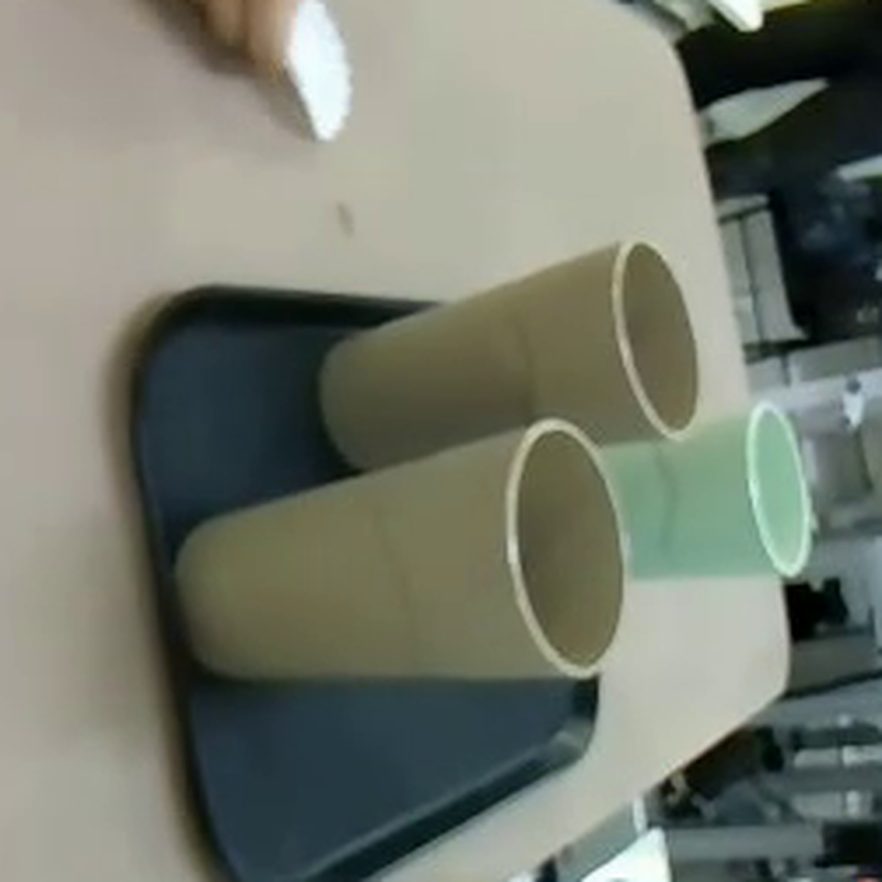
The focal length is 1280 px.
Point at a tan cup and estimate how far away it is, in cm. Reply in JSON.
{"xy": [467, 561], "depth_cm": 40.5}
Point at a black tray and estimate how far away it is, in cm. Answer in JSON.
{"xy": [320, 782], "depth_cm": 54.9}
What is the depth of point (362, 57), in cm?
65.5
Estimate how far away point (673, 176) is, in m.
1.027
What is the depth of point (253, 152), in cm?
56.7
